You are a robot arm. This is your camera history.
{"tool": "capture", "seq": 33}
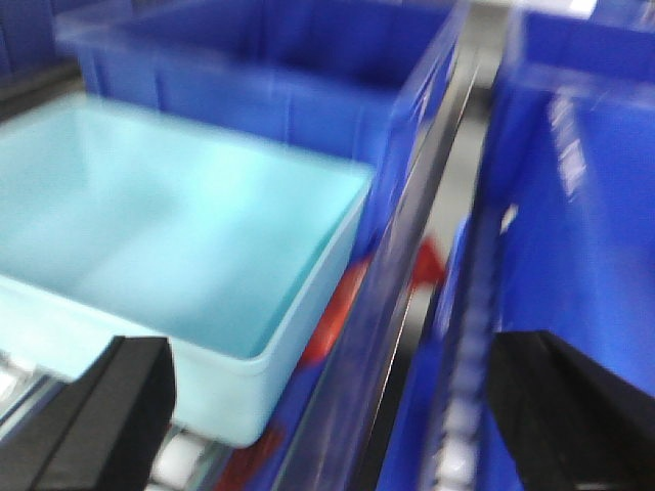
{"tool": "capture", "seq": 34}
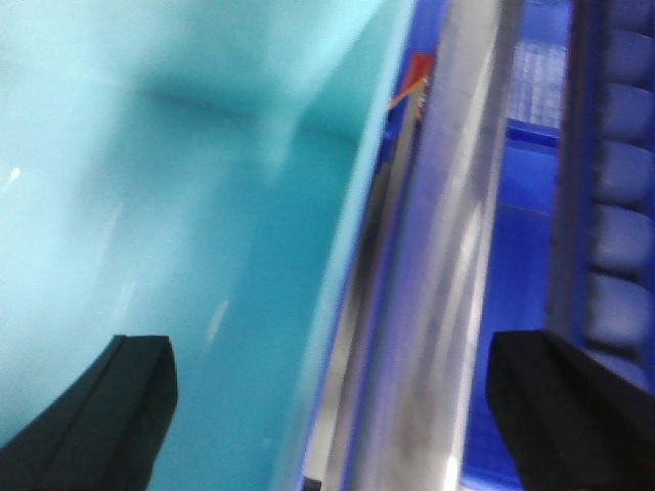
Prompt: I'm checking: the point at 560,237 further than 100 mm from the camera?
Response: Yes.

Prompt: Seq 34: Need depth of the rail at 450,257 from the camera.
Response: I'd say 227 mm.

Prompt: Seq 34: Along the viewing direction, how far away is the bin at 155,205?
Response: Somewhere near 234 mm.

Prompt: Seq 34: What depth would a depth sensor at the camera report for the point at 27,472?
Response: It's about 73 mm away.

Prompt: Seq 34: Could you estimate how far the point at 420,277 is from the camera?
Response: 223 mm.

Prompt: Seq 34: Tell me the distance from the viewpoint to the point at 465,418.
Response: Approximately 208 mm.

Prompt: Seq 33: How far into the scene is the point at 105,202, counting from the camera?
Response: Approximately 507 mm.

